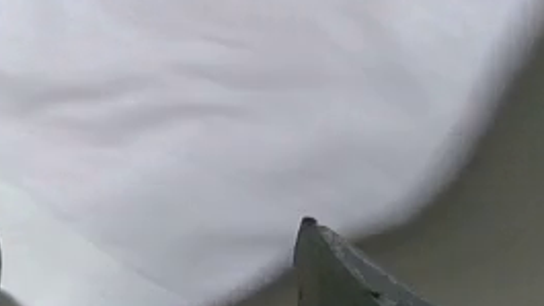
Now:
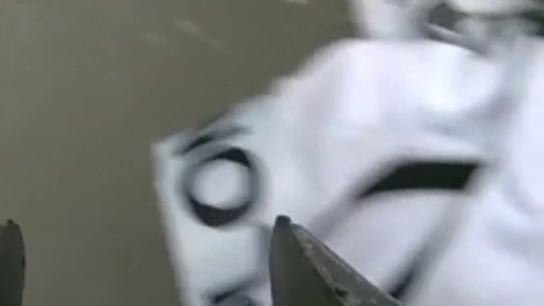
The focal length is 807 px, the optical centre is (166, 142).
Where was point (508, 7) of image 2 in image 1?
moved
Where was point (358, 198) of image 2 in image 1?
moved
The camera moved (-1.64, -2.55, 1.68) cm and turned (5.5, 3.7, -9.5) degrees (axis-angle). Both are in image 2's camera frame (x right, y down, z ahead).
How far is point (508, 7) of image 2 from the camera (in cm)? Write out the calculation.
Same point in image 1: it moved, so can't triangulate
Estimated depth ≈ 19.4 cm
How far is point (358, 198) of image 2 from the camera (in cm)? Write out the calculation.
Same point in image 1: it moved, so can't triangulate
Estimated depth ≈ 18.9 cm
